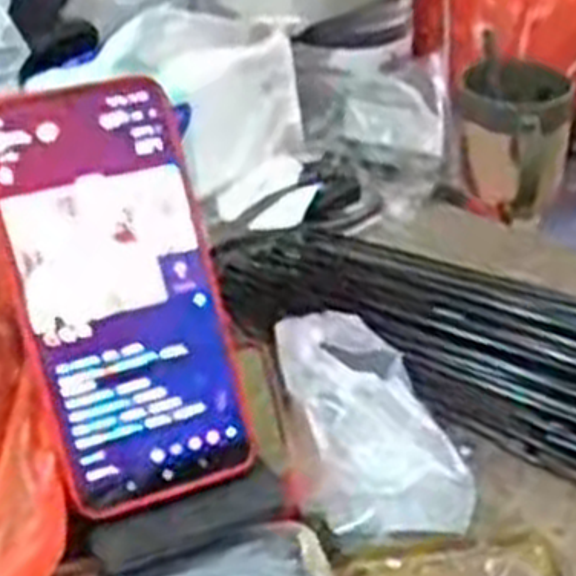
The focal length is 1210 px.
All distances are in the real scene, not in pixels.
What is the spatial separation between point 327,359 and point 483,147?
1.143 feet

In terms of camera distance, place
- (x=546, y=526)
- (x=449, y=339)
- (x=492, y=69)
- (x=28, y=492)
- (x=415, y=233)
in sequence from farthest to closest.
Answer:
(x=492, y=69) > (x=415, y=233) > (x=449, y=339) > (x=546, y=526) > (x=28, y=492)

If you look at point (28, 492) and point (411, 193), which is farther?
point (411, 193)

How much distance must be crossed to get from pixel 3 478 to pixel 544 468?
26.9 cm

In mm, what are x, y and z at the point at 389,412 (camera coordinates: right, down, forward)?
(45, 55, 528)

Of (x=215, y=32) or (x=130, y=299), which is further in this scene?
(x=215, y=32)

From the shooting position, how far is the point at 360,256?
0.718 m

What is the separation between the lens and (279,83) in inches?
31.07

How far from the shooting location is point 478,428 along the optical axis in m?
0.606

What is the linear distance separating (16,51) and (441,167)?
11.52 inches

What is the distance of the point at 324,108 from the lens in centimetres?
81.6

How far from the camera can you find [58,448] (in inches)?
18.53

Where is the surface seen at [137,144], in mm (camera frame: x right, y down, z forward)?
(-59, -56, 489)

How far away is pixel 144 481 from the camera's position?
1.590 feet

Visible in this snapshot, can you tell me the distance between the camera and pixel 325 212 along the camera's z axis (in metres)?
0.790

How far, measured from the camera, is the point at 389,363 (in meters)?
0.583

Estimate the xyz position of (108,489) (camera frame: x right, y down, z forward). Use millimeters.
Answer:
(-70, 79, 478)

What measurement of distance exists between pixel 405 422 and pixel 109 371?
0.132 metres

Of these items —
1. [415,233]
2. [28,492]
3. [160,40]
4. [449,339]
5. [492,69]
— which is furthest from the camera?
[492,69]

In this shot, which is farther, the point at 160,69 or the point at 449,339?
the point at 160,69

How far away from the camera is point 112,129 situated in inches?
19.13

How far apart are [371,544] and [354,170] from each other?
0.347m

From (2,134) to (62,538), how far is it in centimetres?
15.2
